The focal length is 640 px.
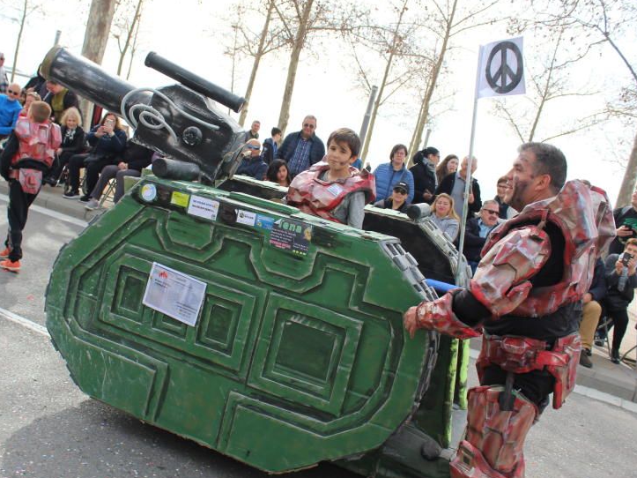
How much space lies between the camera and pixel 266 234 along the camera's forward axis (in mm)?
2985

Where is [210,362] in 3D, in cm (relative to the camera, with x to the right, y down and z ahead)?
(-53, 60, 309)

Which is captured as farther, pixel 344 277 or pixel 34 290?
pixel 34 290

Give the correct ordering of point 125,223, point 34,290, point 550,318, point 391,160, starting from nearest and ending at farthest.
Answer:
point 550,318
point 125,223
point 34,290
point 391,160

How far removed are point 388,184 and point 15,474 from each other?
22.6 ft

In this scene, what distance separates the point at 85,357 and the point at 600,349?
23.0ft

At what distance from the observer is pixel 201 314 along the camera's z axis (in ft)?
10.1

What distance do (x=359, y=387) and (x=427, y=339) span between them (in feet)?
1.26

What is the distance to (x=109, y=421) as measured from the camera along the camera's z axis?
343 centimetres

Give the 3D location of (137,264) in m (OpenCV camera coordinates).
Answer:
(-0.93, 0.13, 3.21)

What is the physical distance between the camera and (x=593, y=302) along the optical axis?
753 cm

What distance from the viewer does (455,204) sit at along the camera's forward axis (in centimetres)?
912

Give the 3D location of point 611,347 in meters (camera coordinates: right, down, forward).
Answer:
(3.62, 1.34, 8.12)

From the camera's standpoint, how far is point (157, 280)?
316 centimetres

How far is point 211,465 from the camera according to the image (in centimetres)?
323

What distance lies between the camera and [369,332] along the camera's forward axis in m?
2.86

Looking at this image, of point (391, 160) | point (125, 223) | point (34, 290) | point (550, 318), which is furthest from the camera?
point (391, 160)

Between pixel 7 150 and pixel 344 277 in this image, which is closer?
pixel 344 277

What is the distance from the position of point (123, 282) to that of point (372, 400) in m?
1.39

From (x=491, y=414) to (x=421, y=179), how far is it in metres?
7.14

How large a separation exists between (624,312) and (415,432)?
569cm

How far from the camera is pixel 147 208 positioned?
3.19m

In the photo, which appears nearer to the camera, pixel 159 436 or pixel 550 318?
pixel 550 318
